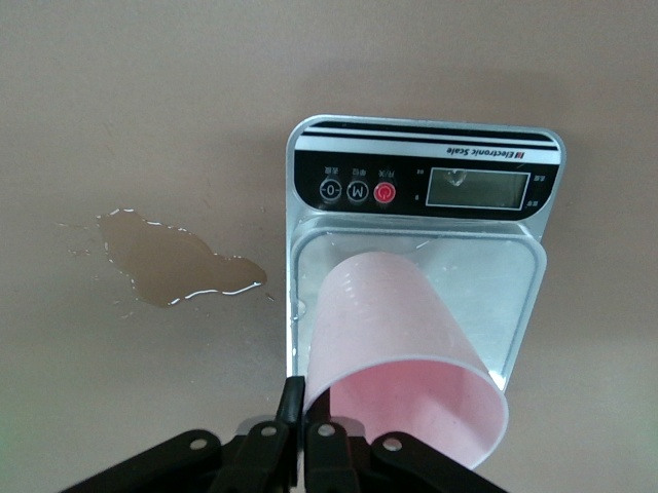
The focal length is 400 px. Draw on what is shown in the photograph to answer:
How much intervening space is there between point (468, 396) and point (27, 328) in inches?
11.58

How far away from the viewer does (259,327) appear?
11.06 inches

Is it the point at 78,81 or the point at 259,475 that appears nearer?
the point at 259,475

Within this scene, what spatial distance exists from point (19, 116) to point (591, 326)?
38.5cm

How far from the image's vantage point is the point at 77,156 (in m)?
0.222

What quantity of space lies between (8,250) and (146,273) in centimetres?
8.4

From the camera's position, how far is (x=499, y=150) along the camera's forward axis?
0.680 feet

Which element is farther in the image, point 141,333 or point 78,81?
point 141,333

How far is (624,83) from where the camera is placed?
0.210 metres

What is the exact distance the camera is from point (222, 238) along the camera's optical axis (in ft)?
0.814

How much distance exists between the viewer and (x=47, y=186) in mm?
230

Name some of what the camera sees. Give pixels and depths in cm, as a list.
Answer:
- pink cup (401, 350): 11.8 cm
- brown puddle (174, 264): 25.6 cm
- small digital scale (427, 181): 21.6 cm

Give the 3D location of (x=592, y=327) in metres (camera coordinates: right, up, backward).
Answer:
(0.189, -0.055, -0.287)

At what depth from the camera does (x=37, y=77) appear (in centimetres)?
20.3

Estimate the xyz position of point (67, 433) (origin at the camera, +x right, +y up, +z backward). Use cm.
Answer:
(-22.0, -15.2, -32.8)

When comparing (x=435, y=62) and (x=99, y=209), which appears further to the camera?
(x=99, y=209)

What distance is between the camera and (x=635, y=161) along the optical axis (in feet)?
0.755

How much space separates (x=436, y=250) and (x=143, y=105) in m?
0.177
